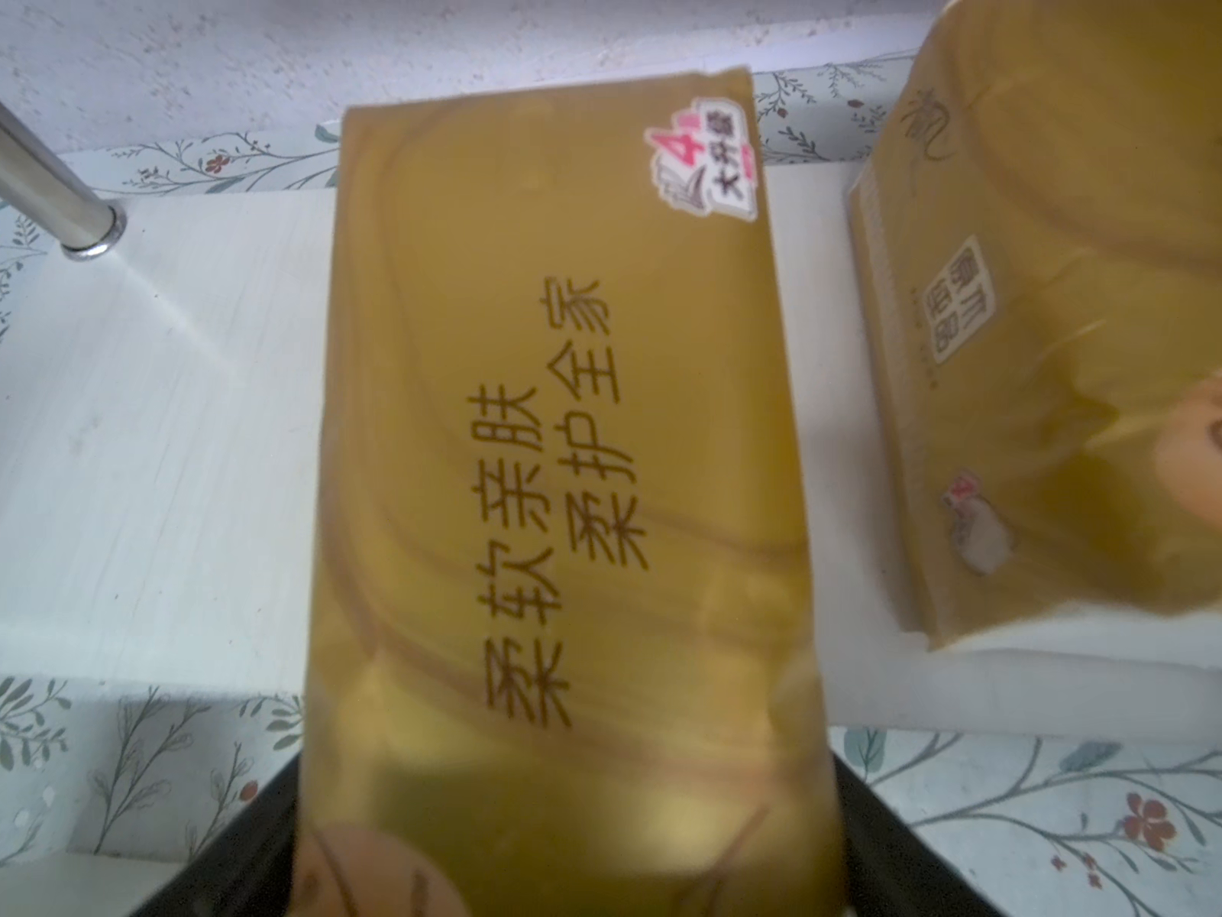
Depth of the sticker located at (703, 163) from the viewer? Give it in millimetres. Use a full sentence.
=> Looking through the camera, the sticker located at (703, 163) is about 86 mm away.
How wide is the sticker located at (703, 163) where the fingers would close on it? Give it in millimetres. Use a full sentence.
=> Edge to edge, the sticker located at (703, 163) spans 18 mm.
